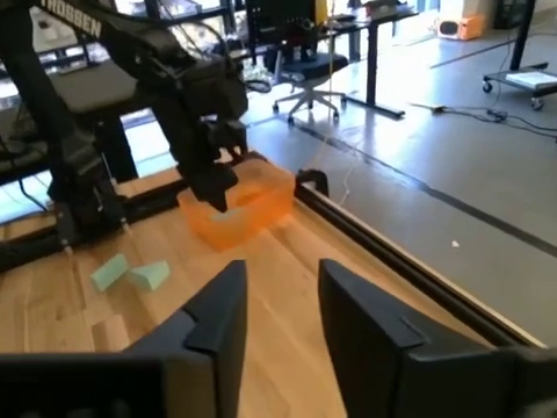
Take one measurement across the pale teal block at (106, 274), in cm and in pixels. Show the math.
True size ~ 5.9 cm
Opposite edges: (95, 284), (125, 260)
Size in pixels = sqrt((125 - 95)**2 + (284 - 260)**2) = 38 px
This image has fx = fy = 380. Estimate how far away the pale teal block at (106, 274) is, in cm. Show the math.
Depth = focal length * true size / size in pixels = 380 * 5.9 / 38 = 59.0 cm
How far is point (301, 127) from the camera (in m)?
3.26
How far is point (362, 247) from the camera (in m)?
0.59
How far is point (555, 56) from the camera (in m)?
3.42
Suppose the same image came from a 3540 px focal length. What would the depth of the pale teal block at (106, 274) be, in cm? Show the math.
Depth = focal length * true size / size in pixels = 3540 * 5.9 / 38 = 549.6 cm
